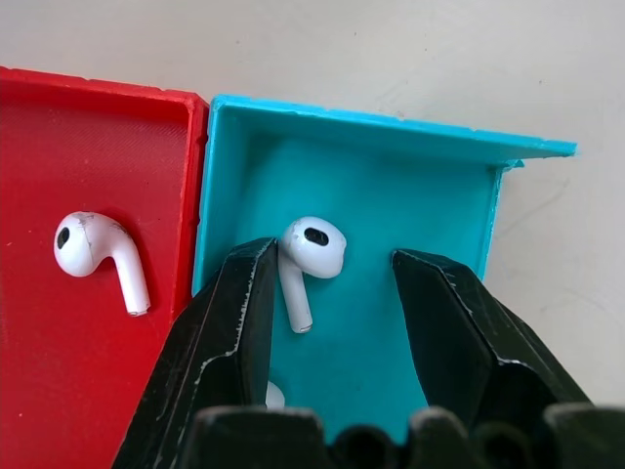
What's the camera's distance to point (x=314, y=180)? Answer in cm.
10.3 cm.
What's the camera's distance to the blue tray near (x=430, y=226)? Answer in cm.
10.1 cm.
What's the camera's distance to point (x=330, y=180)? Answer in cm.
10.2 cm.
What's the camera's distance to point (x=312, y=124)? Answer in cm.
8.3 cm.
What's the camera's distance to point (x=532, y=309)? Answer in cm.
10.5 cm.
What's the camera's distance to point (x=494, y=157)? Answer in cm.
9.1 cm.
